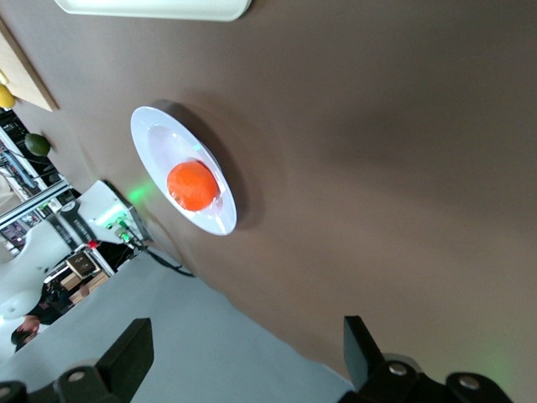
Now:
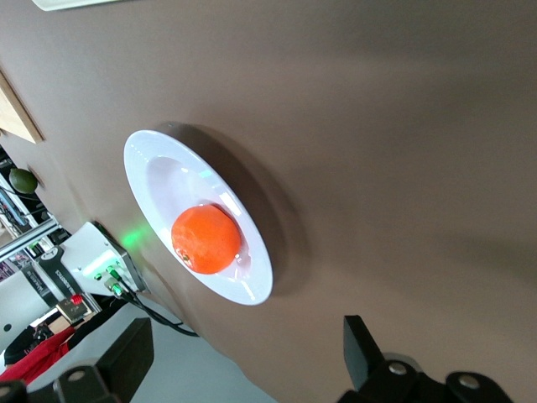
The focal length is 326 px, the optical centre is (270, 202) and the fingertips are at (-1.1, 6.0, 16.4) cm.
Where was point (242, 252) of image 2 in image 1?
[217, 195]
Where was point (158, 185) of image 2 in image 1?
[156, 147]
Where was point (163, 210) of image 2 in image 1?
[161, 165]
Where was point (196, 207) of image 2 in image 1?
[184, 163]
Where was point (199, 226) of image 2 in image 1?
[186, 175]
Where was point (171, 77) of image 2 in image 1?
[164, 69]
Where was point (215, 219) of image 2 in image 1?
[197, 171]
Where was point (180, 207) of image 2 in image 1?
[173, 163]
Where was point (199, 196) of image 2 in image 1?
[186, 154]
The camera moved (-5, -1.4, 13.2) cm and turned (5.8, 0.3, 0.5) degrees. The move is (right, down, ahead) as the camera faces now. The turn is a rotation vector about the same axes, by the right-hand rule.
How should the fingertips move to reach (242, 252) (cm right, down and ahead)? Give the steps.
In image 1: (217, 195)
Lens distortion: small
Without the rotation = (217, 195) rotated by (-5.8, -0.3, -0.5) degrees = (215, 229)
Disparity in x = 215 - 242 = -27 px
Pixels from centre = 215 - 270 = -55 px
Depth = (focal length * move right - pixels from centre * move ahead) / disparity = (326 * (-5) - (-55) * 13.2) / (-27) = (-1630 - (-726)) / (-27) = -904 / (-27) = 33.5 cm
Right of the camera = (x - centre x) * depth / focal length = (242 - 270) * 33.5 / 326 = -2.9 cm
Down from the camera = (y - centre y) * depth / focal length = (252 - 202) * 33.5 / 326 = 5.1 cm
From the fingertips = (right, down, depth) - fingertips = (-2.9, 5.1, 33.5) - (-1.1, 6.0, 16.4) = (-1.8, -0.9, 17.1) cm
Between the fingers? no
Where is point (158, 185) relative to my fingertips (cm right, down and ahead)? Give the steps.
In image 1: (156, 147)
Lens distortion: small
Without the rotation = (156, 147) rotated by (-5.8, -0.3, -0.5) degrees = (155, 181)
Disparity in y = 181 - 185 = -4 px, too small to triangulate
Estimated depth ~ 37.2 cm
Right of the camera = (x - centre x) * depth / focal length = (158 - 270) * 37.2 / 326 = -12.8 cm
Down from the camera = (y - centre y) * depth / focal length = (185 - 202) * 37.2 / 326 = -1.9 cm
From the fingertips = (right, down, depth) - fingertips = (-12.8, -1.9, 37.2) - (-1.1, 6.0, 16.4) = (-11.7, -7.9, 20.8) cm
Between the fingers? no
